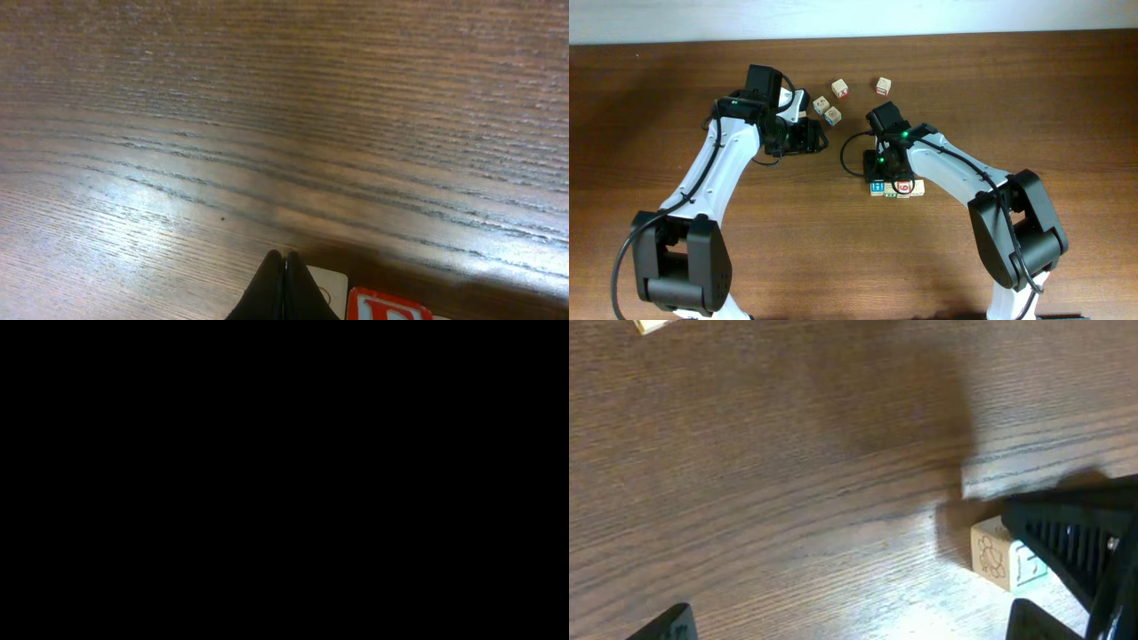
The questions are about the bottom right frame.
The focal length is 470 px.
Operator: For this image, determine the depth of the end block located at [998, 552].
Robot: ~24.5 centimetres
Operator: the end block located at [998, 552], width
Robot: ~3.9 centimetres
